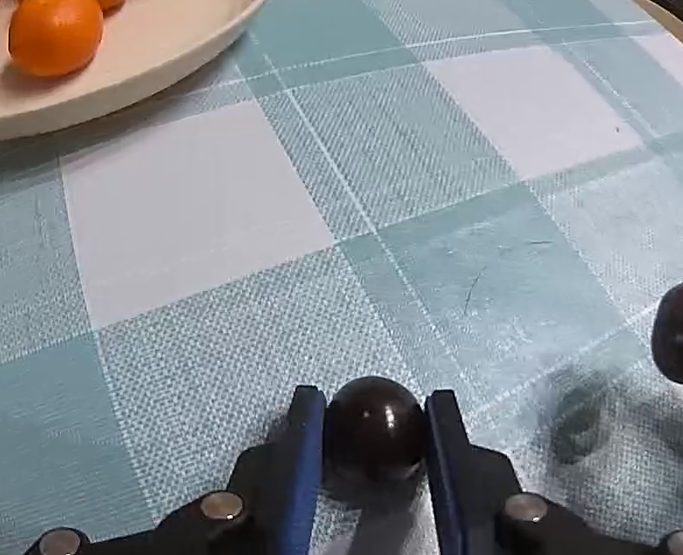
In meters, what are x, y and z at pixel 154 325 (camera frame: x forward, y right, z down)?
(0.160, -0.058, 0.015)

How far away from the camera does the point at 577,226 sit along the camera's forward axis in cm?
19.7

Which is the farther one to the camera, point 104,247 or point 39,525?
point 104,247

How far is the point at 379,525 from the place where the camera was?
0.134m

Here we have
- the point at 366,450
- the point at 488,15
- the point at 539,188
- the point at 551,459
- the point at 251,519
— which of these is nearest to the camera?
the point at 251,519

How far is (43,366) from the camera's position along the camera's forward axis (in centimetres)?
14.8

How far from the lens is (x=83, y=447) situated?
13.7 centimetres

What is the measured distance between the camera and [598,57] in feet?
0.884

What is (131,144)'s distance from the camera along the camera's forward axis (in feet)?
0.651

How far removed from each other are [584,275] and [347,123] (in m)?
0.112

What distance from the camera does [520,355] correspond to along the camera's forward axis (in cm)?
16.6

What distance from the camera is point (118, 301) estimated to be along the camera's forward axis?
0.163 metres

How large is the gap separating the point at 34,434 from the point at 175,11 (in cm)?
21.3

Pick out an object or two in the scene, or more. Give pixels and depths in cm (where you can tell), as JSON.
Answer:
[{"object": "table", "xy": [476, 207], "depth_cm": 19.7}, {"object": "dark round plum", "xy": [376, 430], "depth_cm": 12.1}, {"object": "beige oval plate", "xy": [224, 20]}]

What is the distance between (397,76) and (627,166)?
0.381 feet

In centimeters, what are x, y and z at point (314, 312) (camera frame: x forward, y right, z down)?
(16.8, -0.9, 1.1)

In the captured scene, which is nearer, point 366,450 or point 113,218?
point 366,450

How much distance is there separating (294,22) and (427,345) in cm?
18.2
